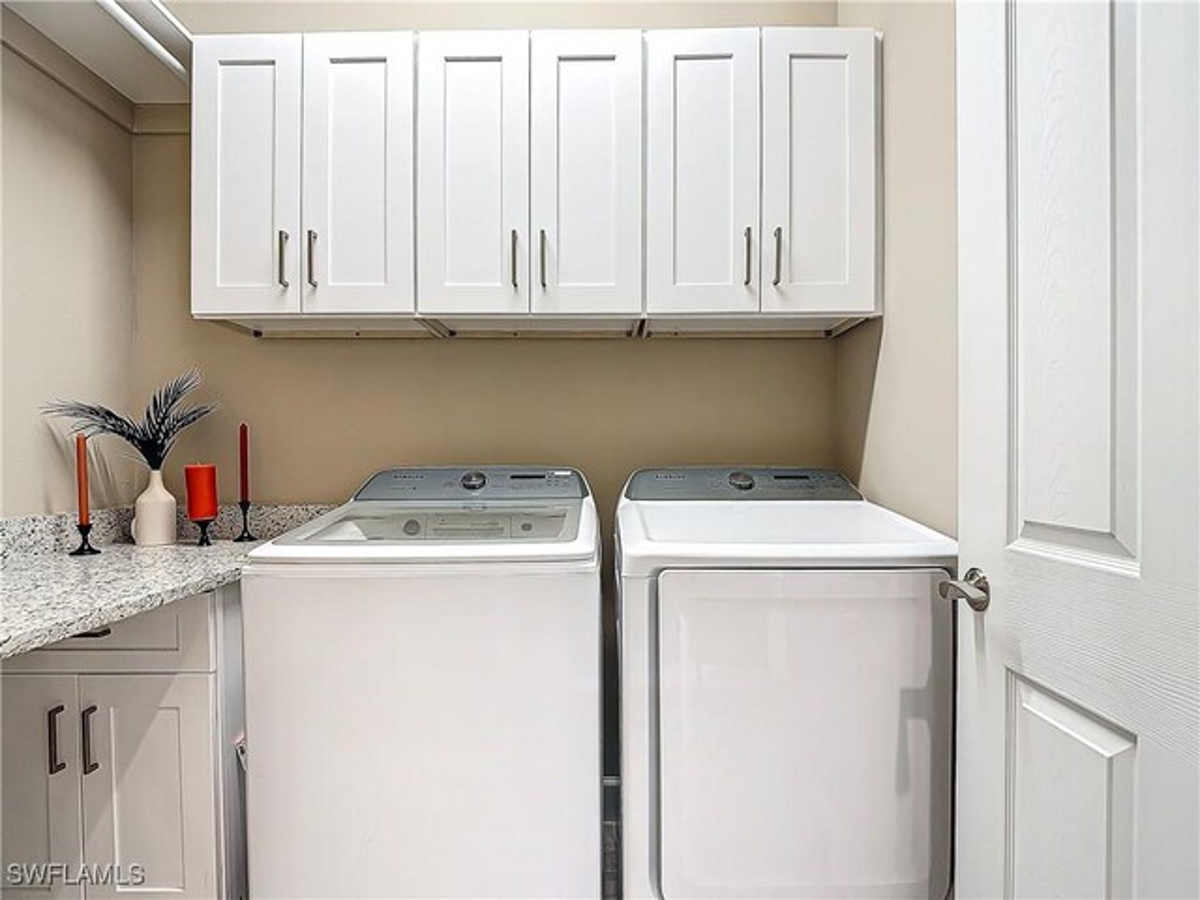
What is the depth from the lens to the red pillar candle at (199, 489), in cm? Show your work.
Opposite edges: (199, 463), (203, 521)
True span across the line of sight ≈ 16.1 cm
Span in the image = √((203 - 199)² + (521 - 463)²) = 58 px
Focal length ≈ 770 px
Distance from the camera = focal length × true span / span in the image = 770 × 16.1 / 58 = 213.7 cm
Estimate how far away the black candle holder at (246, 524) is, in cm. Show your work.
Opposite edges: (246, 500), (246, 542)
True span across the line of sight ≈ 12.5 cm
Span in the image = 542 - 500 = 42 px
Distance from the camera = focal length × true span / span in the image = 770 × 12.5 / 42 = 229.2 cm
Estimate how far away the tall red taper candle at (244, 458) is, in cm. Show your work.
Opposite edges: (243, 422), (244, 504)
True span across the line of sight ≈ 23.5 cm
Span in the image = √((244 - 243)² + (504 - 422)²) = 82 px
Distance from the camera = focal length × true span / span in the image = 770 × 23.5 / 82 = 220.7 cm
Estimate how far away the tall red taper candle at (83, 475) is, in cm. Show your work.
Opposite edges: (81, 434), (85, 526)
True span across the line of sight ≈ 22.9 cm
Span in the image = √((85 - 81)² + (526 - 434)²) = 92 px
Distance from the camera = focal length × true span / span in the image = 770 × 22.9 / 92 = 191.7 cm
